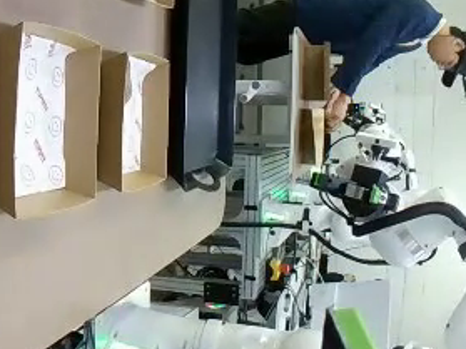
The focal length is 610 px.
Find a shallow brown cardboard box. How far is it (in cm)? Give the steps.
Location: (82, 62)
Edge pixels: (40, 217), (46, 25)
Size in pixels = √((46 - 40)² + (217 - 25)²) = 192 px
Real size ≈ 15.6 cm
Depth = focal length · real size / size in pixels = 610 · 15.6 / 192 = 49.6 cm
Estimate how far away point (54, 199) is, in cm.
50.4
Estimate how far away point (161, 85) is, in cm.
77.3
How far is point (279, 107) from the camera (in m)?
2.597
